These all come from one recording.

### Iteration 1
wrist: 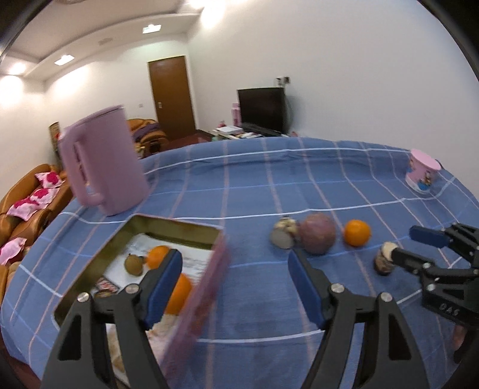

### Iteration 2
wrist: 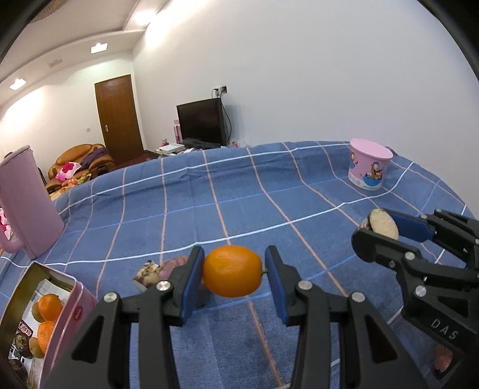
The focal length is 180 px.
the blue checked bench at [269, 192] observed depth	32.6 cm
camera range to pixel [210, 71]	144.3 cm
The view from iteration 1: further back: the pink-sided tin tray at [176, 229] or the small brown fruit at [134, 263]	the pink-sided tin tray
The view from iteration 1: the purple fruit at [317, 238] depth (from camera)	18.6 cm
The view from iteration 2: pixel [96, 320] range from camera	4.8 cm
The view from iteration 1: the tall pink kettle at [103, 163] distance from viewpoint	27.6 cm
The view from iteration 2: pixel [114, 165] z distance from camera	261.6 cm
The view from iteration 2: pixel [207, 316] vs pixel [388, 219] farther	pixel [207, 316]
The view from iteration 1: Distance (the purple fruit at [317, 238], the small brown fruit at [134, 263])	22.0 cm
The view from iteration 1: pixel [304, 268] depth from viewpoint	9.0 cm
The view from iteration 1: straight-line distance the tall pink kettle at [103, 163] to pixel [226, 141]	28.1 cm
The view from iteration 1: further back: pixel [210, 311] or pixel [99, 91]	pixel [99, 91]
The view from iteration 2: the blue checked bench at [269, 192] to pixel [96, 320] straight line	31.1 cm
